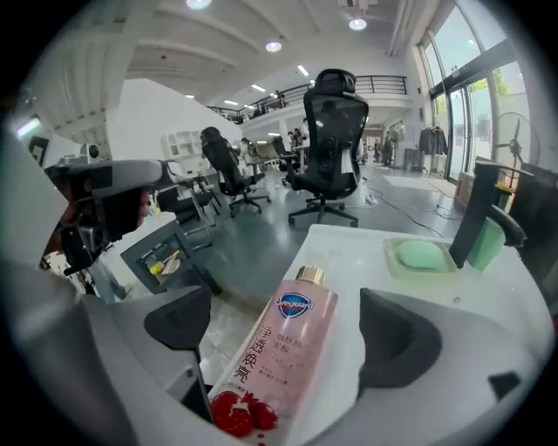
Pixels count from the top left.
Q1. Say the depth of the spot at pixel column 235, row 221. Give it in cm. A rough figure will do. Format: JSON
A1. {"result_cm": 167}

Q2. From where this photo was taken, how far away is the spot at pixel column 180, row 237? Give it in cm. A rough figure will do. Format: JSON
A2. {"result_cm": 77}

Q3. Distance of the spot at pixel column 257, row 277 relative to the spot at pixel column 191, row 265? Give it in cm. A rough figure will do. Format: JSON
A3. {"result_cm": 52}

